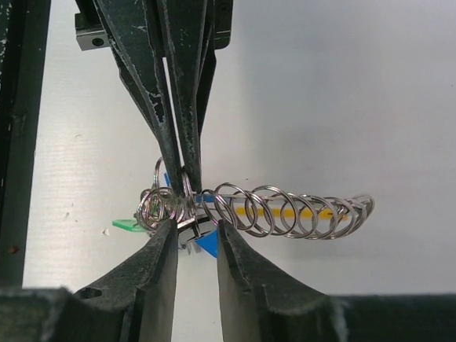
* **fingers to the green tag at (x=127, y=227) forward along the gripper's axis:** 3.2 in.
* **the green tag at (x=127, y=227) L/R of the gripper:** Left.
